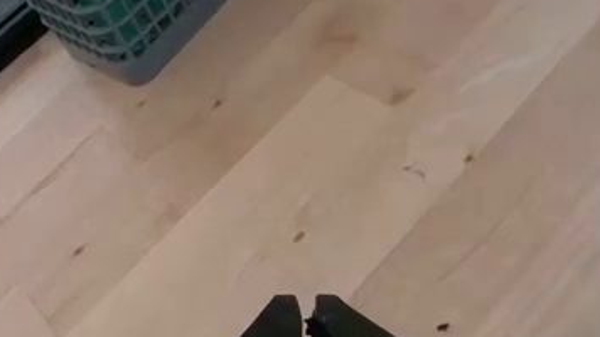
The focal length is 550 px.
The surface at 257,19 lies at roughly three hundred forty-eight millimetres from the camera.
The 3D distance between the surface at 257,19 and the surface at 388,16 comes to eighty millimetres.
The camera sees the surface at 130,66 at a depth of three hundred twenty-four millimetres.
